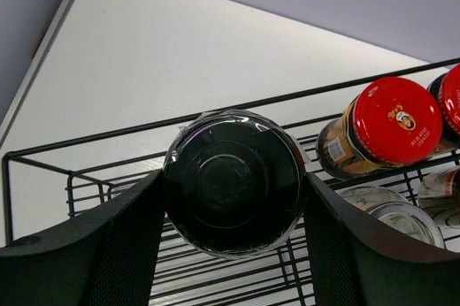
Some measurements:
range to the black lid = 13 centimeters
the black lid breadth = 5 centimeters
